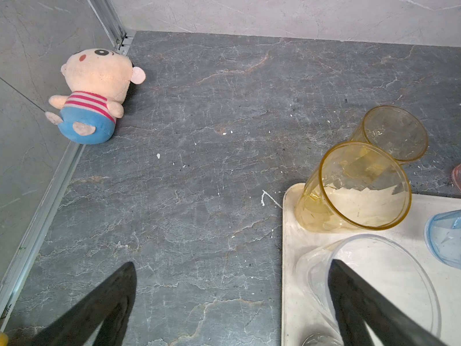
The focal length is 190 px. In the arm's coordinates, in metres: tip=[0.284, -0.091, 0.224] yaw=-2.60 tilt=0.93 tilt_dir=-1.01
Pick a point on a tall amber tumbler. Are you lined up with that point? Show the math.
Tall amber tumbler: at (370, 180)
Spot straight below the gripper: (234, 270)
Error right in the image ≈ 0.152 m
Error up in the image ≈ 0.082 m
Image right, in the arm's axes = (cos(yaw), sin(yaw)) = (cos(-2.60), sin(-2.60)) = (-0.857, -0.516)
Image up, in the arm's axes = (-sin(yaw), cos(yaw)) = (0.516, -0.857)
Move = error right × image right + error up × image up = 0.152 × (-0.857, -0.516) + 0.082 × (0.516, -0.857) = (-0.088, -0.149) m
Goal = tip + move = (0.284, -0.091) + (-0.088, -0.149) = (0.196, -0.240) m
Distance to move = √((-0.088)² + (-0.149)²) = 0.173 m
Lined up (within 0.02 m)? 0.173 ≥ 0.02, so no
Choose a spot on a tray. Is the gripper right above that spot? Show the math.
Tray: at (303, 321)
Spot straight below the gripper: (234, 270)
Error right in the image ≈ 0.090 m
Error up in the image ≈ -0.056 m
Image right, in the arm's axes = (cos(yaw), sin(yaw)) = (cos(-2.60), sin(-2.60)) = (-0.857, -0.516)
Image up, in the arm's axes = (-sin(yaw), cos(yaw)) = (0.516, -0.857)
Move = error right × image right + error up × image up = 0.090 × (-0.857, -0.516) + (-0.056) × (0.516, -0.857) = (-0.106, 0.002) m
Goal = tip + move = (0.284, -0.091) + (-0.106, 0.002) = (0.178, -0.089) m
Distance to move = √((-0.106)² + 0.002²) = 0.106 m
Lined up (within 0.02 m)? 0.106 ≥ 0.02, so no
